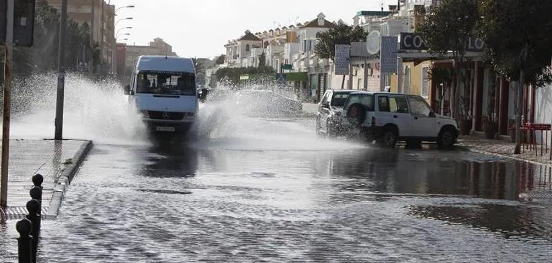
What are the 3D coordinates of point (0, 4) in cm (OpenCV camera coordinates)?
(-309, -142, 1255)

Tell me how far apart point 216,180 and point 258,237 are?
729 centimetres

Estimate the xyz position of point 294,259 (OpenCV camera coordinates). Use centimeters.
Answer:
(17, 118, 1031)

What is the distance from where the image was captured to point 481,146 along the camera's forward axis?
1339 inches

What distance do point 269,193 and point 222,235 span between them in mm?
5117

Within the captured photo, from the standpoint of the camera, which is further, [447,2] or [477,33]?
[447,2]

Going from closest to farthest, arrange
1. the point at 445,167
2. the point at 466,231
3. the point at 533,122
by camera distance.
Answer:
the point at 466,231 < the point at 445,167 < the point at 533,122

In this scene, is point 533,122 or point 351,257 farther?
point 533,122

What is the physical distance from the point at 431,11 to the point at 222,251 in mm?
32741

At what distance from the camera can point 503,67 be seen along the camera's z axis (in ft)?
101

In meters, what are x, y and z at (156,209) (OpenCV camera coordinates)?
(-1.51, 0.99, 14.19)

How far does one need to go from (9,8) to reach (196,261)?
429cm

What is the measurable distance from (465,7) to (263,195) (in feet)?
85.2

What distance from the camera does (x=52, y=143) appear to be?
27088 millimetres

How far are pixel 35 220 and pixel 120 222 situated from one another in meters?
3.29

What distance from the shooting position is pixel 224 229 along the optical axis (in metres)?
12.4

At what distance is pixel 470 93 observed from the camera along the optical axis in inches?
1818

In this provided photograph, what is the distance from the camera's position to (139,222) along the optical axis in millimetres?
12802

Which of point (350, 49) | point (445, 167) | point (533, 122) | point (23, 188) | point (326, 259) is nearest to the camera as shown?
point (326, 259)

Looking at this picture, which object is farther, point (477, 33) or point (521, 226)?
point (477, 33)

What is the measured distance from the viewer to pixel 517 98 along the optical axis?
112 feet

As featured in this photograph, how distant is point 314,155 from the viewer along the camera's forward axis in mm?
27386

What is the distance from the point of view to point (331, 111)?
33969 mm
